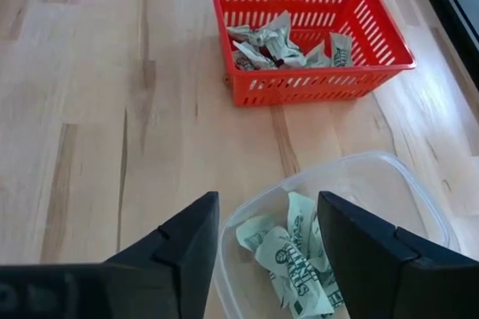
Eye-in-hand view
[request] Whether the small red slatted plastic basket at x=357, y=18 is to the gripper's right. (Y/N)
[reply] Y
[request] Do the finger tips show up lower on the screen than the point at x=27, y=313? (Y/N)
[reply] N.
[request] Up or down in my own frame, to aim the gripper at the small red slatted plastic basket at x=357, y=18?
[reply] Move the gripper up.
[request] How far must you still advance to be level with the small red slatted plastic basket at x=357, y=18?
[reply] Looks like 209 millimeters.
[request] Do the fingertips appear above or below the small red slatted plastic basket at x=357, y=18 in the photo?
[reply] In the photo, the fingertips are below the small red slatted plastic basket at x=357, y=18.
